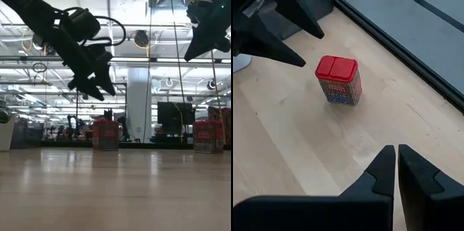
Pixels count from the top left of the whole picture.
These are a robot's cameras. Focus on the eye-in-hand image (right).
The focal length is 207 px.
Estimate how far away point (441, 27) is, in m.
1.685
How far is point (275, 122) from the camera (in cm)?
39.3
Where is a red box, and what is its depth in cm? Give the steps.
Position in the image: (338, 79)
Opposite edges: (316, 76), (360, 83)
Size in pixels = √((360 − 316)² + (83 − 76)²) = 45 px
Actual size ≈ 7.6 cm
Depth = focal length × actual size / size in pixels = 207 × 7.6 / 45 = 35.0 cm
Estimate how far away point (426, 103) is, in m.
0.395
